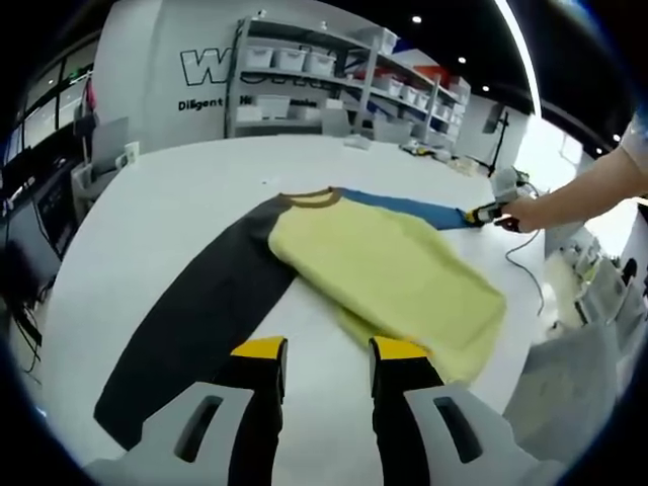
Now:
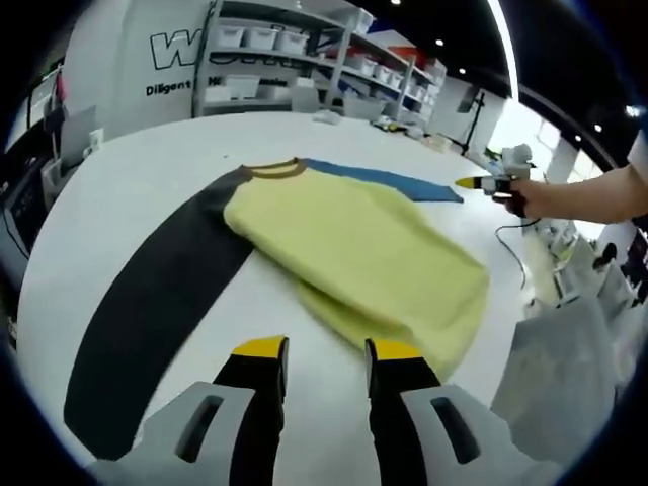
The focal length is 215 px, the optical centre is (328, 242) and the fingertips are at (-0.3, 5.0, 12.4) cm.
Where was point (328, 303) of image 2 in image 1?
[365, 328]
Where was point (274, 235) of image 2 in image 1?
[317, 264]
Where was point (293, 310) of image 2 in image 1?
[332, 332]
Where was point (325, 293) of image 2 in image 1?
[362, 318]
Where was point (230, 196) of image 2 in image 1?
[273, 225]
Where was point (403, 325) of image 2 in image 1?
[426, 346]
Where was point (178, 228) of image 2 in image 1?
[224, 252]
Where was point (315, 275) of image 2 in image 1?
[353, 303]
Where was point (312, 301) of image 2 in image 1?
[351, 325]
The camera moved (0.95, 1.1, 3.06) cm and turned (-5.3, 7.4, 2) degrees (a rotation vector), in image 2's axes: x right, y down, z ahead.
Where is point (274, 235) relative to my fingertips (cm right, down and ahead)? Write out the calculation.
In image 1: (317, 264)
Lens distortion: too large to triangulate
Estimated depth: about 21.0 cm
Right of the camera = (x - centre x) * depth / focal length = (274 - 328) * 21.0 / 215 = -5.3 cm
Down from the camera = (y - centre y) * depth / focal length = (235 - 242) * 21.0 / 215 = -0.7 cm
From the fingertips = (right, down, depth) - fingertips = (-5.3, -0.7, 21.0) - (-0.3, 5.0, 12.4) = (-5.0, -5.7, 8.6) cm
If I closed now, would that point be between the fingertips? no
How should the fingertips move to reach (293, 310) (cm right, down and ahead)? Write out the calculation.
In image 1: (332, 332)
Lens distortion: too large to triangulate
Estimated depth: about 18.3 cm
Right of the camera: about -3.1 cm
Down from the camera: about 6.0 cm
From the fingertips = (right, down, depth) - fingertips = (-3.1, 6.0, 18.3) - (-0.3, 5.0, 12.4) = (-2.8, 1.0, 5.9) cm
If I closed now, would that point be between the fingertips? no
